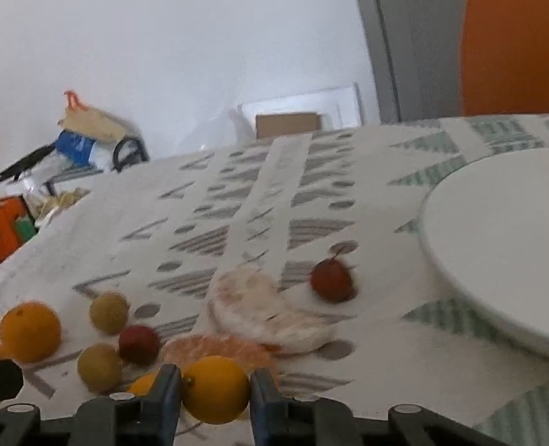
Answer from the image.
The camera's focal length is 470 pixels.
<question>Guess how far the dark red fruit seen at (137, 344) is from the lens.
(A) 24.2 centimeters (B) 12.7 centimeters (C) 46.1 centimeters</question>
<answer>A</answer>
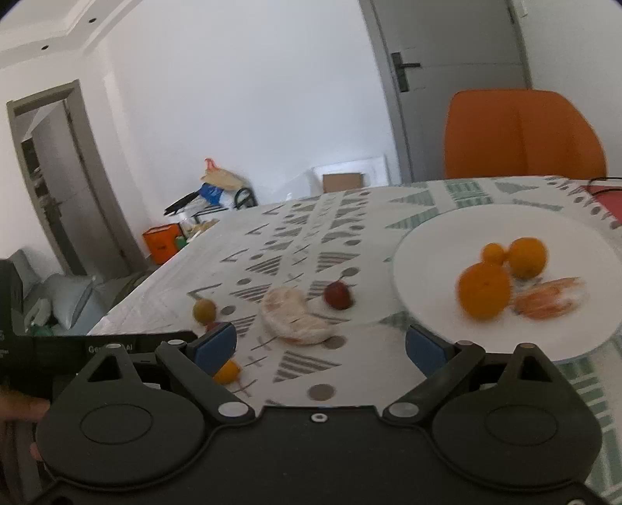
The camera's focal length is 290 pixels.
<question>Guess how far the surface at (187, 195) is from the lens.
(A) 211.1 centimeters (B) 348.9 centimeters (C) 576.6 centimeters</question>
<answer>A</answer>
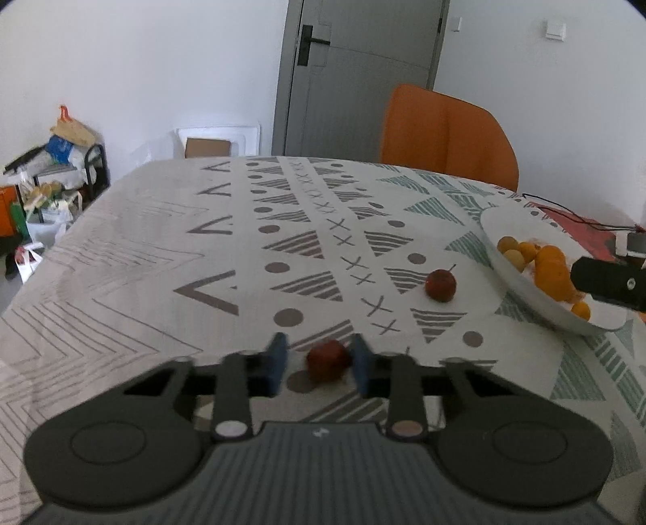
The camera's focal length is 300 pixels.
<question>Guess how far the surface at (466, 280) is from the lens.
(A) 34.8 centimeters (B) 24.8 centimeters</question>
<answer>B</answer>
